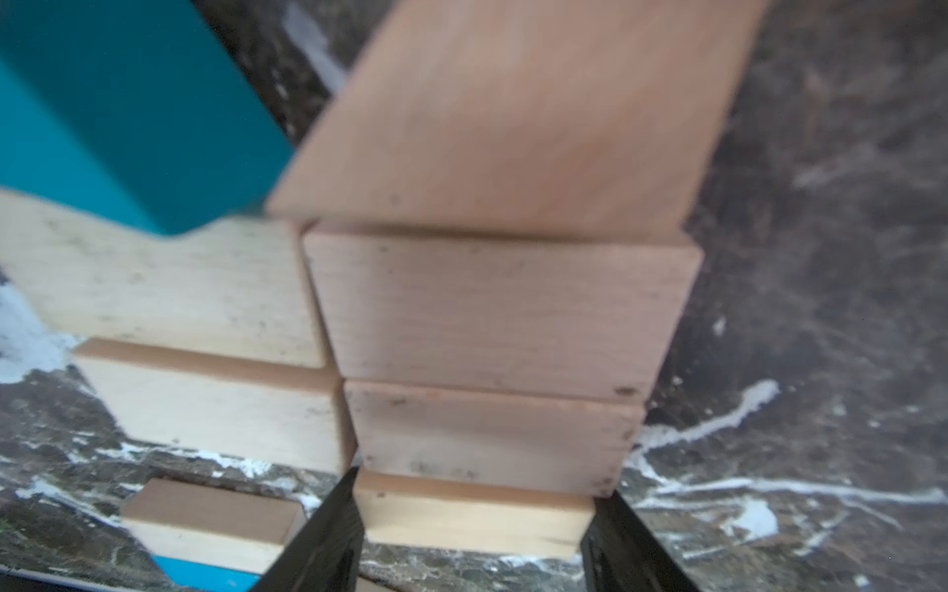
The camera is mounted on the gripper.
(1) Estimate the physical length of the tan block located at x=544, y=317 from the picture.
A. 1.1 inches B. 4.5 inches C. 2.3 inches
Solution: C
